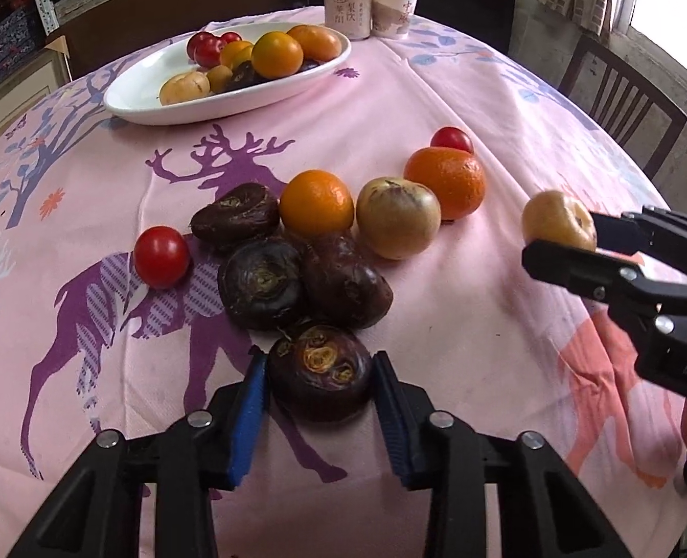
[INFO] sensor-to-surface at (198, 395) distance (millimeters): 117
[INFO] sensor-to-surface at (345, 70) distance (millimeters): 273
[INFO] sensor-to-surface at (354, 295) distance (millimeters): 113
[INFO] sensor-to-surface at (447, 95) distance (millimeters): 256
